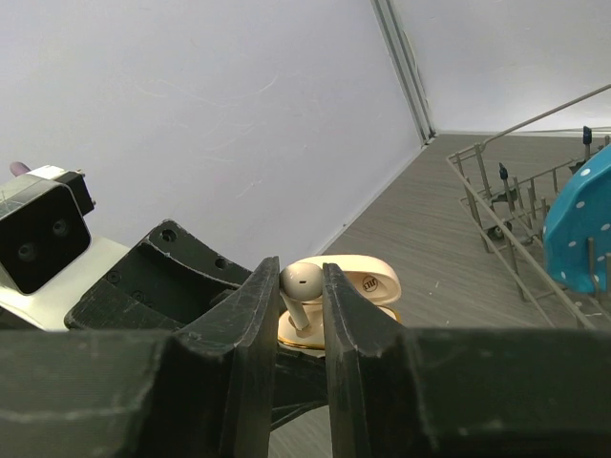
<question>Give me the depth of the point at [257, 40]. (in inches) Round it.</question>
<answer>25 inches</answer>
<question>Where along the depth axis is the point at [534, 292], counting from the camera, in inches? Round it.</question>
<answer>18 inches</answer>
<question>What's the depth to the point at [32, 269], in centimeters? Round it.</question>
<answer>16 centimeters</answer>
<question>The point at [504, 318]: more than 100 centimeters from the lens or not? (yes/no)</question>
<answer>no</answer>
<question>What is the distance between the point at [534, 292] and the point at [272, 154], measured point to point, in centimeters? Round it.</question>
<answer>47 centimeters</answer>
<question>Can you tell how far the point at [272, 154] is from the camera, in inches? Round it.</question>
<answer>27 inches</answer>
